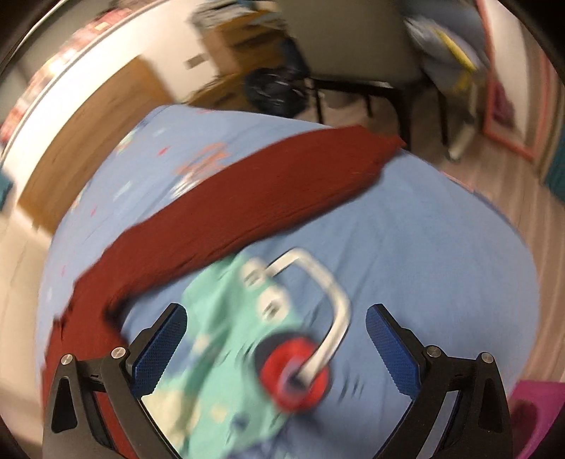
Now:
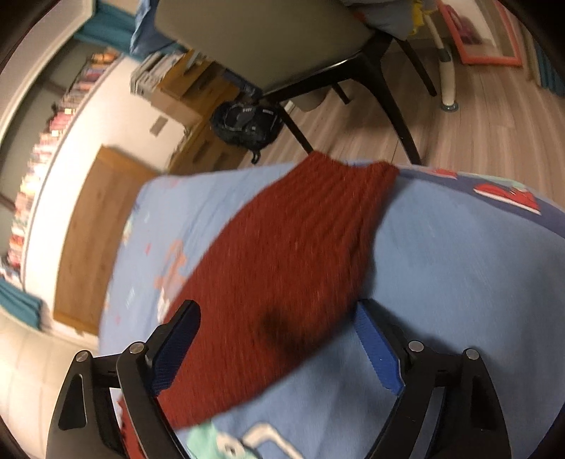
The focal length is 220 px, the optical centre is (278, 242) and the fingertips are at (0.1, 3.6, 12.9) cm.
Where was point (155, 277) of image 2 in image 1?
[176, 166]
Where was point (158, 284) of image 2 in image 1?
[180, 171]
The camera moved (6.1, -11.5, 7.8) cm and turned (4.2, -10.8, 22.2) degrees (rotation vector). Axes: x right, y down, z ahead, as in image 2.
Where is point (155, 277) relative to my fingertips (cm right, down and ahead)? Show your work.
Match in image 1: (176, 166)
Lens distortion: too large to triangulate
Depth by eye ≈ 30.7 cm
Right of the camera ≈ -19.7 cm
Down from the camera ≈ 5.6 cm
Offset = (right, down, depth) - fingertips = (-19.7, 5.6, 30.7) - (0.1, 3.6, 12.9) = (-19.8, 2.0, 17.8) cm
Between the fingers? no
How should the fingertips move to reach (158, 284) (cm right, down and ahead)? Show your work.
Match in image 1: (180, 171)
Lens distortion: too large to triangulate
Depth by eye ≈ 28.5 cm
Right of the camera ≈ -17.8 cm
Down from the camera ≈ 6.2 cm
Offset = (right, down, depth) - fingertips = (-17.8, 6.2, 28.5) - (0.1, 3.6, 12.9) = (-17.9, 2.6, 15.6) cm
Between the fingers? no
